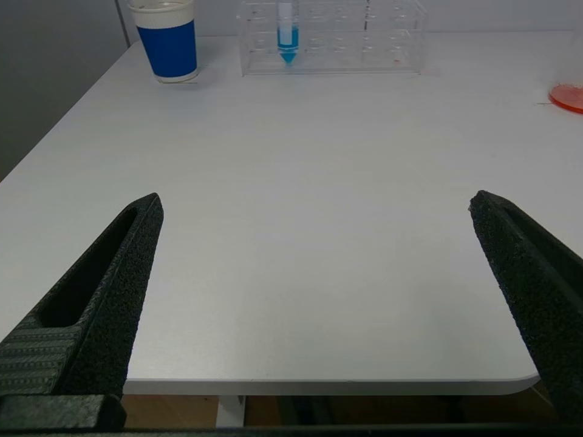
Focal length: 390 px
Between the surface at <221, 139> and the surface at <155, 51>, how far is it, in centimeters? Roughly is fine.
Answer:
About 19 cm.
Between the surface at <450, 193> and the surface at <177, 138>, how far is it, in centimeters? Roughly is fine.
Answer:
About 27 cm.
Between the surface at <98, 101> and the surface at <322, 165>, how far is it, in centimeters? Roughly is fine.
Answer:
About 30 cm.
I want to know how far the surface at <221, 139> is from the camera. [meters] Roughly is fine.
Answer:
Approximately 0.40 m.
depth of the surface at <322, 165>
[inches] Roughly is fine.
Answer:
Roughly 14 in from the viewpoint.
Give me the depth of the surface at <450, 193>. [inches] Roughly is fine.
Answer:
The camera is 13 in from the surface at <450, 193>.
